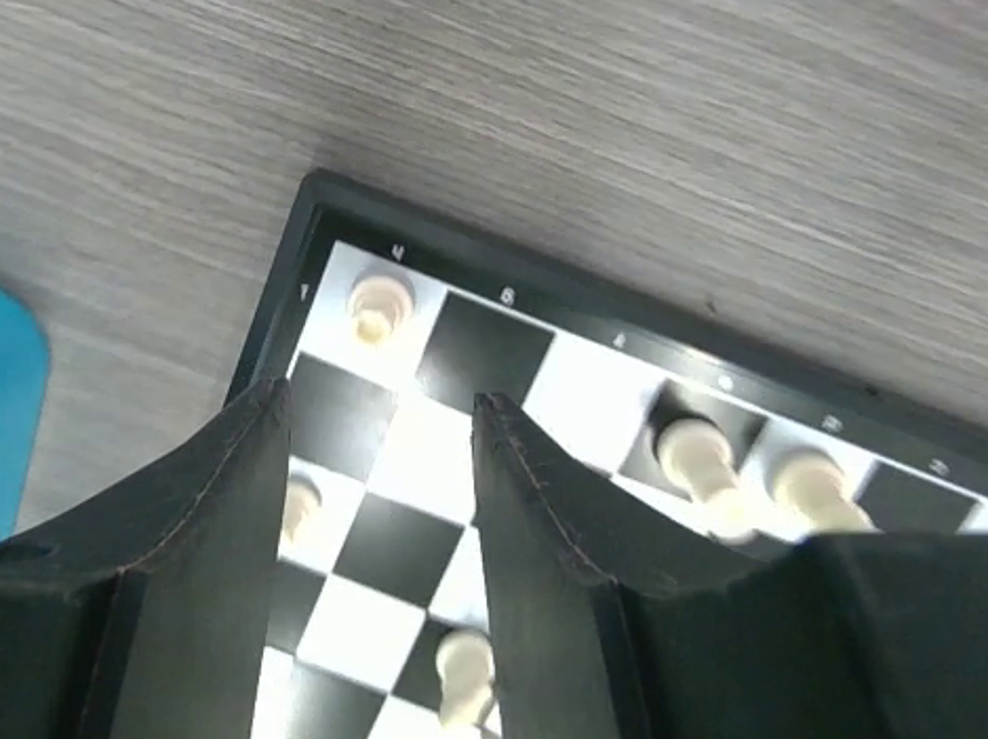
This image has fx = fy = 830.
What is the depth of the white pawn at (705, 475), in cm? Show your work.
True span ≈ 3.4 cm
Edge pixels: (679, 422), (737, 539)
Span in pixels = √((737 - 679)² + (539 - 422)²) = 131 px
Distance from the camera = focal length · true span / span in pixels = 830 · 3.4 / 131 = 21.5 cm
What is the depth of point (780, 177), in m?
0.223
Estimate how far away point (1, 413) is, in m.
0.230
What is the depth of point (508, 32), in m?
0.219
